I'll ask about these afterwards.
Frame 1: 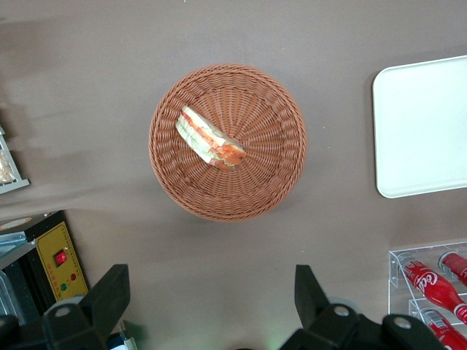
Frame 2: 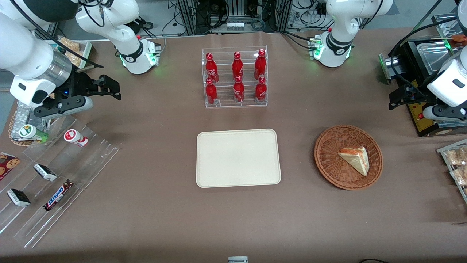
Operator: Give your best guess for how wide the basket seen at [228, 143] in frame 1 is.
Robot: Approx. 0.290 m.
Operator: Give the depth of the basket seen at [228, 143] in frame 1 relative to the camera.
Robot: Approx. 0.466 m.
